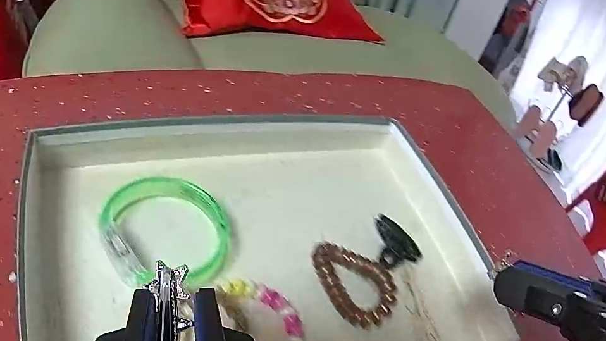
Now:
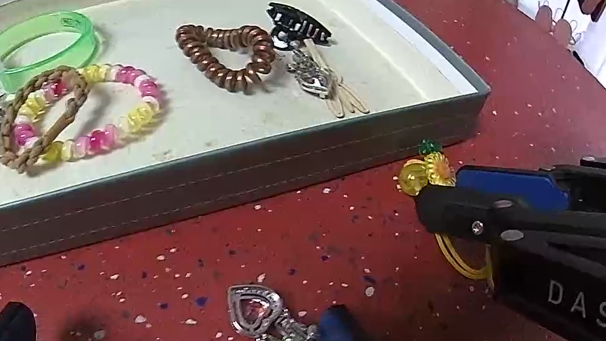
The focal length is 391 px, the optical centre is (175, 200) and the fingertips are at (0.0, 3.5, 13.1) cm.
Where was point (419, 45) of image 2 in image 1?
[480, 272]
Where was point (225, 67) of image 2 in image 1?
[354, 304]
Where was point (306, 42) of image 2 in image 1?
[404, 264]
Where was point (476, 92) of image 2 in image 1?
[514, 339]
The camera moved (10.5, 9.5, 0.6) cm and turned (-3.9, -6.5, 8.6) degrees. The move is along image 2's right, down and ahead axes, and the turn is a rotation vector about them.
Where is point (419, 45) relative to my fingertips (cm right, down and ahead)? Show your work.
Match in image 1: (480, 272)
Lens distortion: too large to triangulate
Estimated depth ≈ 18.1 cm
Right of the camera ≈ 14.1 cm
Down from the camera ≈ -8.9 cm
Offset = (right, down, depth) − fingertips = (14.1, -8.9, 18.1) − (0.0, 3.5, 13.1) = (14.1, -12.4, 5.0) cm
Between the fingers? no
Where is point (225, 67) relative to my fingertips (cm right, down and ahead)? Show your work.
Match in image 1: (354, 304)
Lens distortion: too large to triangulate
Estimated depth ≈ 18.9 cm
Right of the camera ≈ 2.5 cm
Down from the camera ≈ -6.7 cm
Offset = (right, down, depth) − fingertips = (2.5, -6.7, 18.9) − (0.0, 3.5, 13.1) = (2.5, -10.2, 5.8) cm
Between the fingers? no
